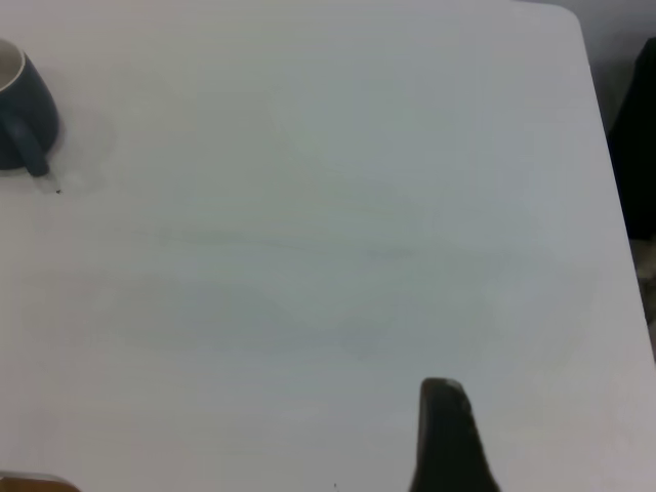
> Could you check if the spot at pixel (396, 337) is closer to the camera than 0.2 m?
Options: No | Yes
No
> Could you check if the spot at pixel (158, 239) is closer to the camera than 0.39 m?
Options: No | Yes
No
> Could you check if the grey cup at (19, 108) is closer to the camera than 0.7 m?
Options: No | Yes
Yes
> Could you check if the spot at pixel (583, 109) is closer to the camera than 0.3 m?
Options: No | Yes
No
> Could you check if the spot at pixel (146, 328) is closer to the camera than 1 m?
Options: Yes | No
Yes
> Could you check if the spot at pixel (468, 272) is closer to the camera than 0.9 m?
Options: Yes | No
Yes
